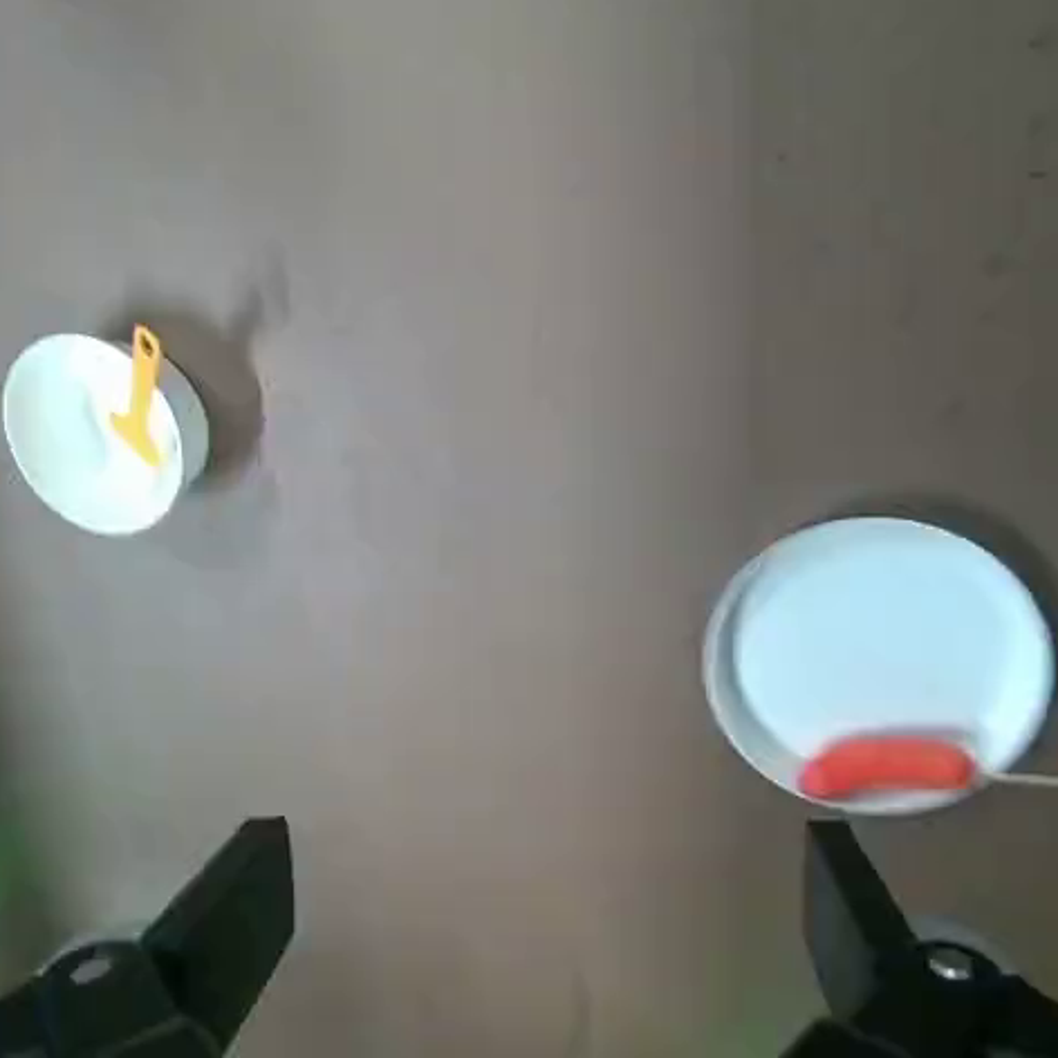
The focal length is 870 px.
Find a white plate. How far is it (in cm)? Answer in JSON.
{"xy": [870, 622], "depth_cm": 48.7}
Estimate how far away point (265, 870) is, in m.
0.13
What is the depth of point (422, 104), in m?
0.45
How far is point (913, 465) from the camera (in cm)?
46.0
